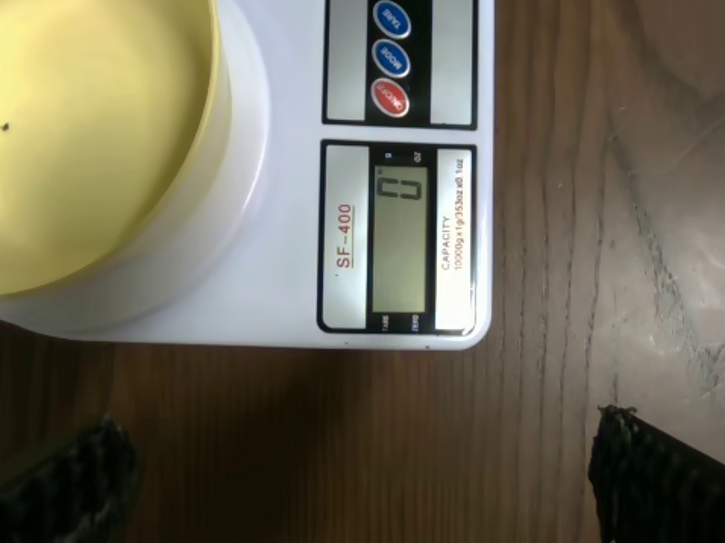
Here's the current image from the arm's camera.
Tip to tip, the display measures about 2.0 in.
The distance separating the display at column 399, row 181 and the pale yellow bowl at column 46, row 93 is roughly 4.8 in.
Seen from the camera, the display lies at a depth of 6.9 in.
